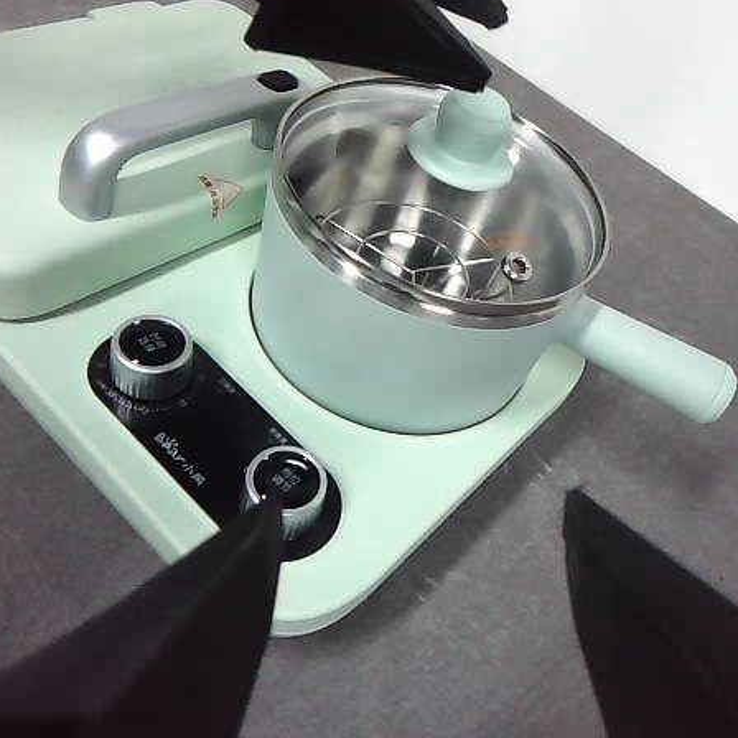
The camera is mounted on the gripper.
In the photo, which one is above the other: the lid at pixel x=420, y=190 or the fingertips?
the lid at pixel x=420, y=190
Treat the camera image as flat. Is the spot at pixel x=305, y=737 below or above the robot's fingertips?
below
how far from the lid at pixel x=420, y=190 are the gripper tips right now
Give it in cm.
around 23.4cm
